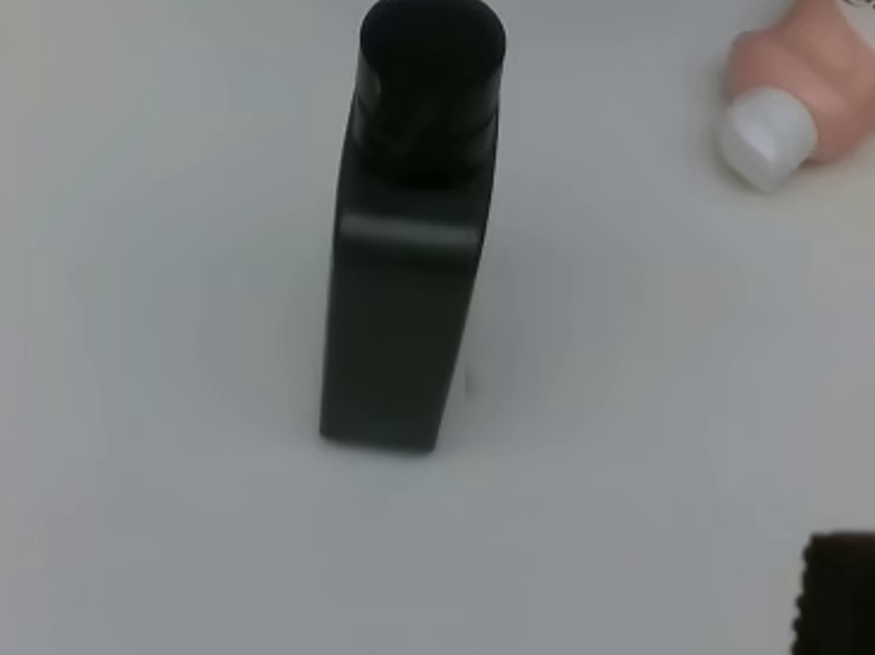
**Question:** If arms enter from the left and right edges of the photo and the nearer arm always does the grasp, should the left arm take the pink tube?
**Answer:** no

**Question:** To bring the bottle at (404, 239) into the middle of the view after focusing on the pink tube, should I tell the operator to pan right or left?
**Answer:** left

**Question:** If you slide a sheet of paper up over the printed photo from its bottom edge, which of the bottle at (404, 239) or the pink tube gets hidden first?
**Answer:** the bottle

**Question:** Once the picture is rotated 180 degrees, which would have the larger top-origin y pixel value, the bottle at (404, 239) or the pink tube?
**Answer:** the pink tube

